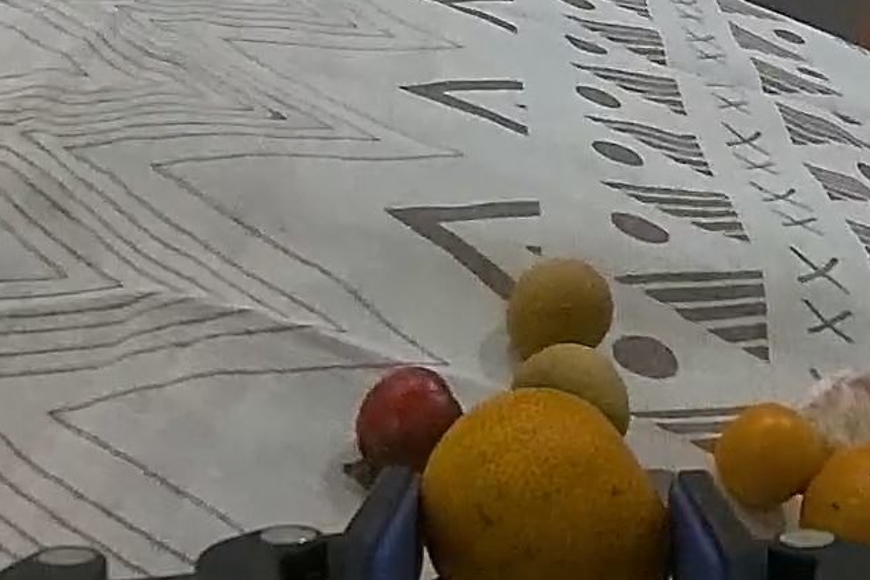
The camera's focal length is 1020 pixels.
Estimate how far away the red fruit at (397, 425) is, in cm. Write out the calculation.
Physical span: about 2.8 cm
Edges: (359, 480), (436, 372)
Span in the image = sqrt((436 - 359)^2 + (480 - 372)^2) = 133 px
Distance = focal length * physical span / span in the image = 1020 * 2.8 / 133 = 21.5 cm
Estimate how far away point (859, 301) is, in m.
0.317
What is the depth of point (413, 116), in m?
0.320
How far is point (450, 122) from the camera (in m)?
0.324
